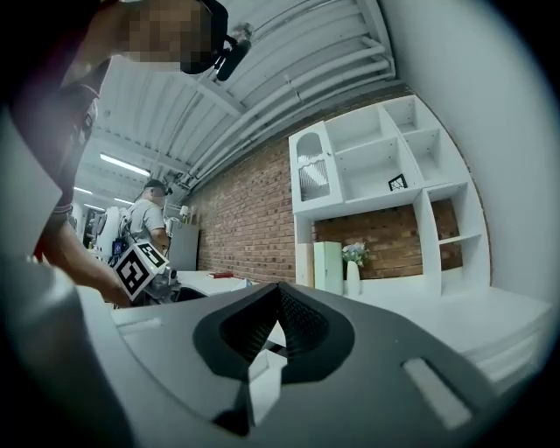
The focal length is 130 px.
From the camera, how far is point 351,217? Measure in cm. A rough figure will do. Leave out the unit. 88
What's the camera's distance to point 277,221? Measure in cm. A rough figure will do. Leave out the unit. 127
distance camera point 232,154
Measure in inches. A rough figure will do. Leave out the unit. 74
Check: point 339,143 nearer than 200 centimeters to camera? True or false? True.
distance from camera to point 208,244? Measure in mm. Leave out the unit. 1999
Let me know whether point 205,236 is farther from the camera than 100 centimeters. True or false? True.
